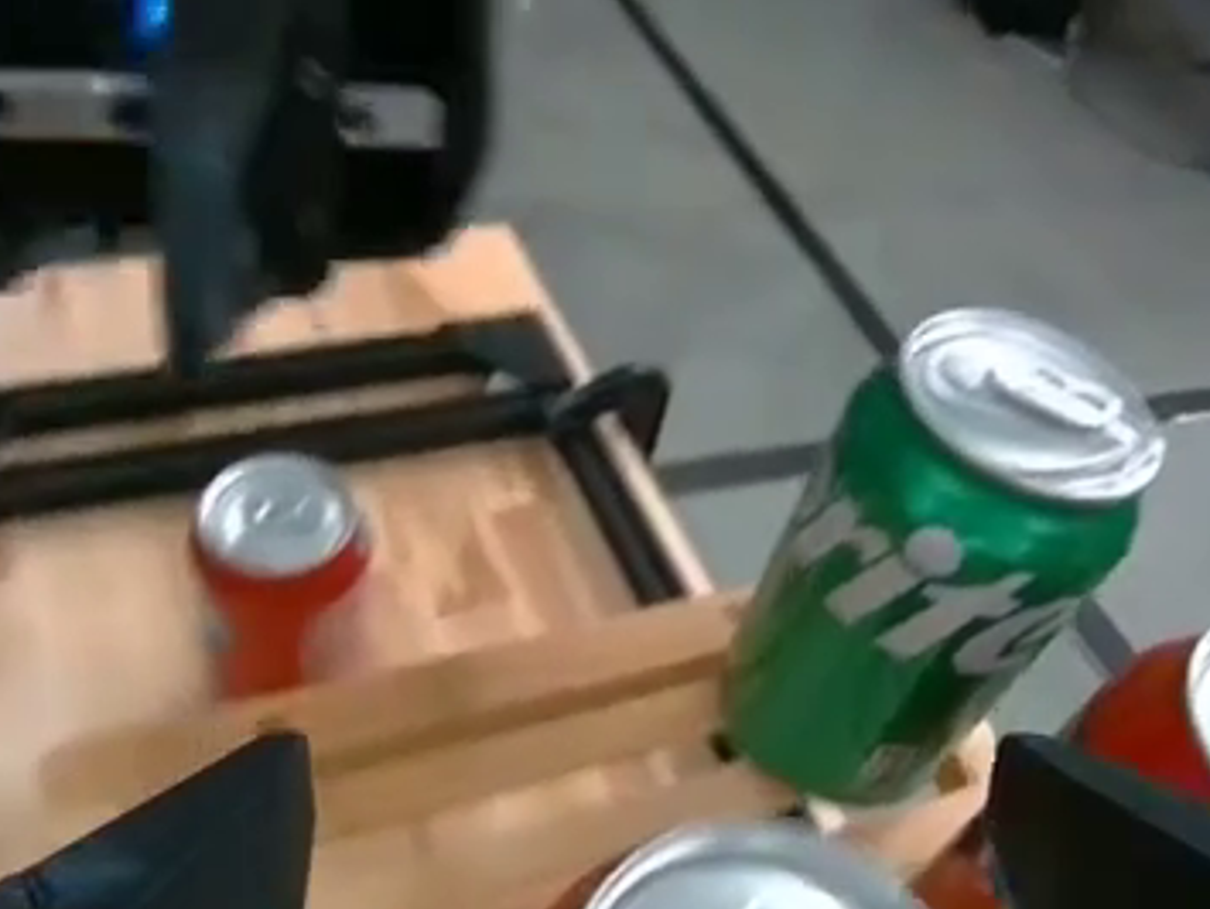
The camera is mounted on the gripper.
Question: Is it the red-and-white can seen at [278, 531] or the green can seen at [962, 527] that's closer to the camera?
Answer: green can

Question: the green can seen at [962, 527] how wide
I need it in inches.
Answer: 2.4

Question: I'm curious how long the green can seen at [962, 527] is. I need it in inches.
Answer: 5.0

